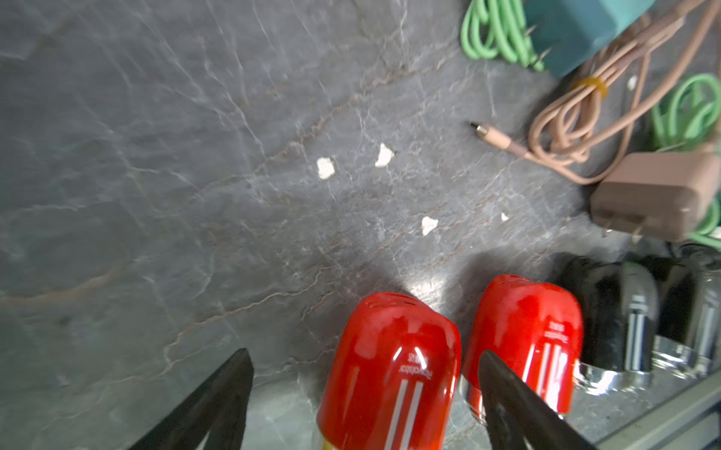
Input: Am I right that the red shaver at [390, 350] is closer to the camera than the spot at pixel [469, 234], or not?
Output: Yes.
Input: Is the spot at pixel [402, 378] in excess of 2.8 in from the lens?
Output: Yes.
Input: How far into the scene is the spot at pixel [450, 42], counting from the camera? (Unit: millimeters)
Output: 128 mm.
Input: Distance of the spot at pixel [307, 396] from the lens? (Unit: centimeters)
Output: 11.6 cm.
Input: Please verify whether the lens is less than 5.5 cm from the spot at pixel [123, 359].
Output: No.
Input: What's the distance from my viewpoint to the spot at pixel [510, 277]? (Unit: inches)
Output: 5.3 in.
